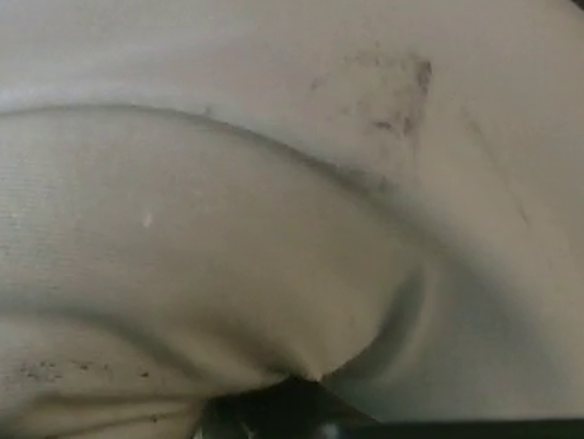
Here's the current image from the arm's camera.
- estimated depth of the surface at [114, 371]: 7.1 centimetres
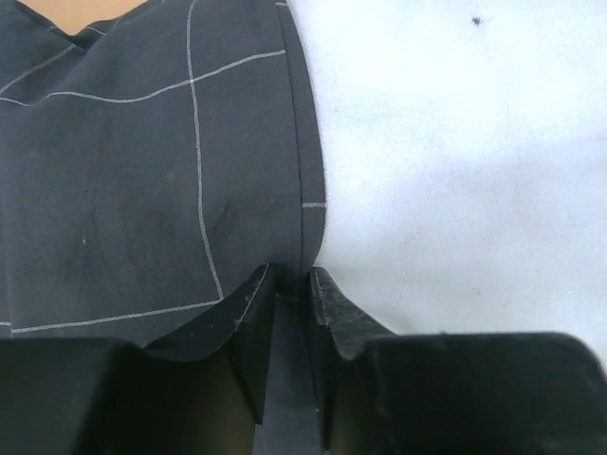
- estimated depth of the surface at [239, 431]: 6.9 centimetres
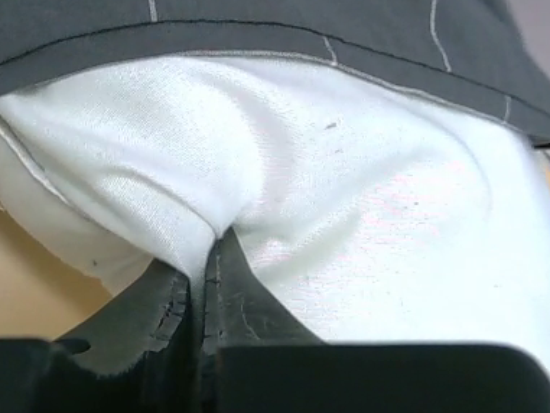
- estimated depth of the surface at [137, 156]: 12.4 centimetres
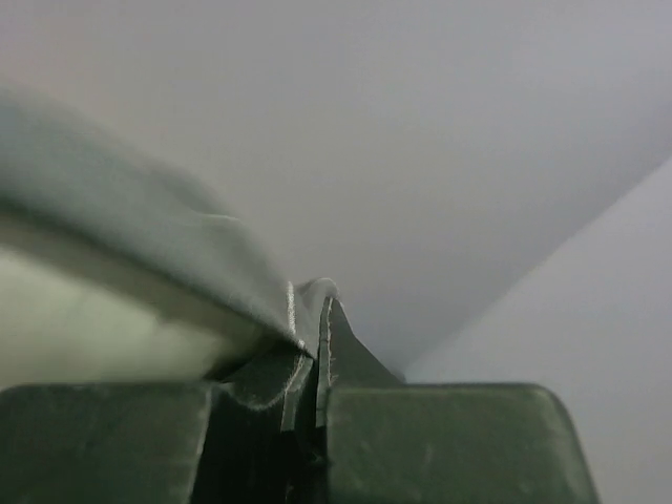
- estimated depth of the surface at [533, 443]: 3.1 centimetres
